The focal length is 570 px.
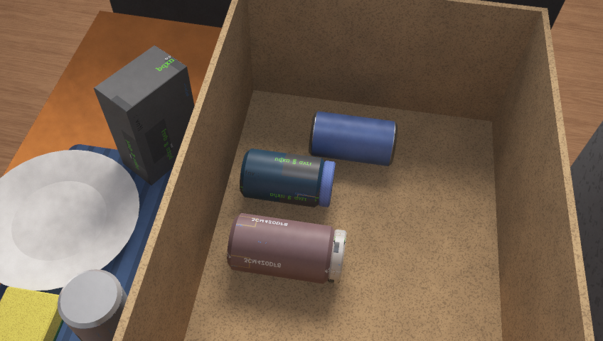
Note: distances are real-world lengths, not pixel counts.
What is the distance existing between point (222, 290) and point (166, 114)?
244 millimetres

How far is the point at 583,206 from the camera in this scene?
3.556ft

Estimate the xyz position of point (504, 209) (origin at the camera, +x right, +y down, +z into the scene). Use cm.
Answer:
(27.4, 5.2, 77.5)

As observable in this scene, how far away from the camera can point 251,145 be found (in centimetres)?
87.1

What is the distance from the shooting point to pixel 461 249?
2.553 feet

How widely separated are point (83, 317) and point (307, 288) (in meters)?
0.277

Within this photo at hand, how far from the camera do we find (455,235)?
790 millimetres

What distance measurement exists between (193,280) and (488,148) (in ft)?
1.584

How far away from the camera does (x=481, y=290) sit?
0.744 metres

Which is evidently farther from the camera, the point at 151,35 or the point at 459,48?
the point at 151,35

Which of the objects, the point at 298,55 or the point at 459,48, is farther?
the point at 298,55

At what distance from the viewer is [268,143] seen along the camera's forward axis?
34.45 inches

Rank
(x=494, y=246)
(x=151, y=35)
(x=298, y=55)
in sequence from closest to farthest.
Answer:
(x=494, y=246)
(x=298, y=55)
(x=151, y=35)

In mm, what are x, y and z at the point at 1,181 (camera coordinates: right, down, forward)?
(-421, 15, 808)

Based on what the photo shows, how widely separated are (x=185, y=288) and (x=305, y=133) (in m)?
0.324

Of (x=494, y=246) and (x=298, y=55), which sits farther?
(x=298, y=55)

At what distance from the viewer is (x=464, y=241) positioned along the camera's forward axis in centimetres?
78.5

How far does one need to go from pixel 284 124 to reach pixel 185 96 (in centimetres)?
17.9

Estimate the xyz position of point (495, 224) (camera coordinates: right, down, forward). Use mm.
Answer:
(271, 76, 801)

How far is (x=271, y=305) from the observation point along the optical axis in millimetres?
726

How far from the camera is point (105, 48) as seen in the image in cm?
98.9

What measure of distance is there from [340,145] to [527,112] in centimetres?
24.9

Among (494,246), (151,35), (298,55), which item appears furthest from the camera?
(151,35)
